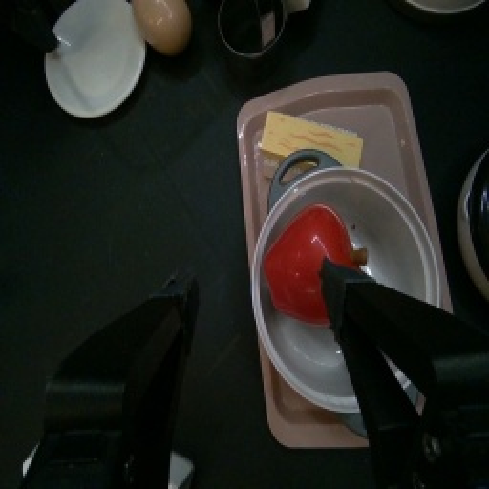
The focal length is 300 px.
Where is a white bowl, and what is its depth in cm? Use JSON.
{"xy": [392, 249], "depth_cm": 21.6}
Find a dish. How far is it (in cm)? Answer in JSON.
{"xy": [96, 58], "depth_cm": 31.0}
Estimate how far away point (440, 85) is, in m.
0.28
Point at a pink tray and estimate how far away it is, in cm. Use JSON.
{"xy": [384, 138], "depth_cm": 26.5}
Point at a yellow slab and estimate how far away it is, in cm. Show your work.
Location: (312, 138)
Opposite edges: (263, 132), (359, 156)
Apparent span = √((359 − 263)² + (156 − 132)²) = 99 px
True span ≈ 7.5 cm
Distance = focal length × true span / apparent span = 300 × 7.5 / 99 = 22.7 cm
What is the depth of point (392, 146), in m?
0.26
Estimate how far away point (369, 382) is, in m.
0.11
